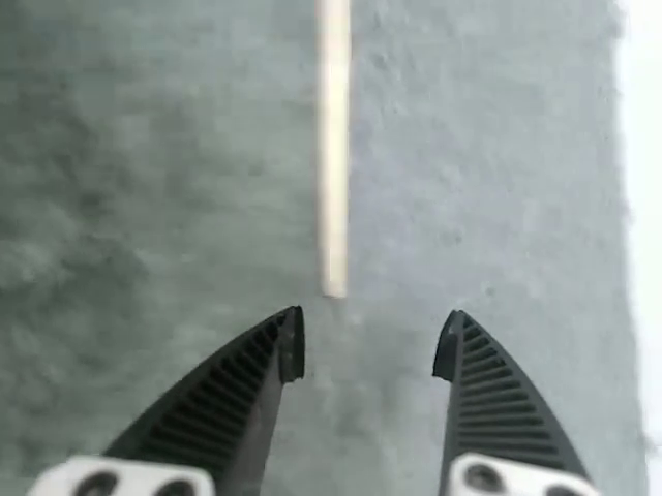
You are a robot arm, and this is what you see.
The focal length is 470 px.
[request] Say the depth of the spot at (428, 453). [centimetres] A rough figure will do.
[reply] 22 centimetres
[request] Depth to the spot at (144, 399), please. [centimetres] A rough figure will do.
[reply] 14 centimetres
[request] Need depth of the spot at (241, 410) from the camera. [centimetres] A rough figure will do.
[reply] 10 centimetres
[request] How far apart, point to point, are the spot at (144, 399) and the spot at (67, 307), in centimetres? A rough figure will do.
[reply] 3 centimetres
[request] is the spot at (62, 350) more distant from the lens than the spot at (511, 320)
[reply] no
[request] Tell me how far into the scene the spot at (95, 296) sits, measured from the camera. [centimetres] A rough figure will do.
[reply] 13 centimetres
